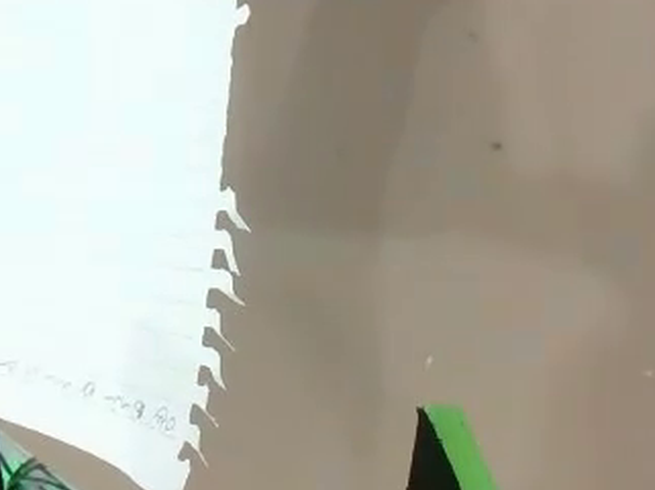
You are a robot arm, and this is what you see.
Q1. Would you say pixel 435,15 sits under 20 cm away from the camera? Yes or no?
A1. no

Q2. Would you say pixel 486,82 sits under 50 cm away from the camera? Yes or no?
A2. yes

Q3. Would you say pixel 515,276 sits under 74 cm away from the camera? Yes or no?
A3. yes

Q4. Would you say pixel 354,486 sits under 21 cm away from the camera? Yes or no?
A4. no

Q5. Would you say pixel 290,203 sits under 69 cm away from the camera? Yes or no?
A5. yes

